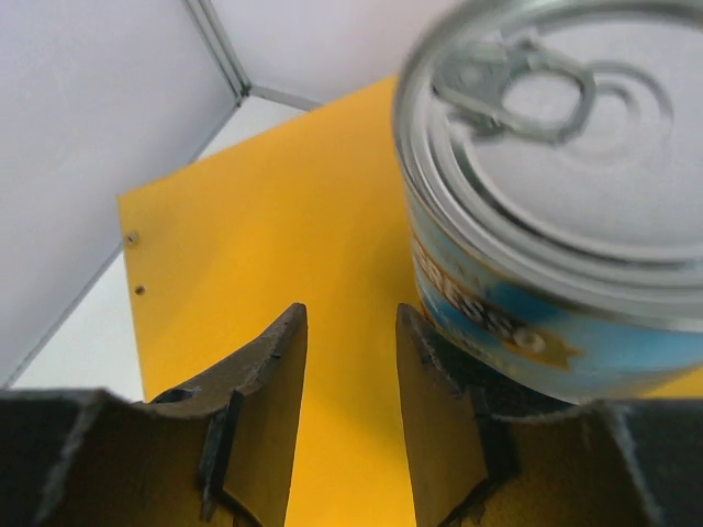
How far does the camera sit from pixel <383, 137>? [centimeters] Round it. 23 cm
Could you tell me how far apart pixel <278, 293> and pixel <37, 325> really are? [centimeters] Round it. 68 cm
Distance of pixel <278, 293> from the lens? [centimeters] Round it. 19 cm
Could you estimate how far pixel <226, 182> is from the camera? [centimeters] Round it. 23 cm
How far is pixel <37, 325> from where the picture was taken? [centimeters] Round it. 68 cm
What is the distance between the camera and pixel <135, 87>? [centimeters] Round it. 67 cm
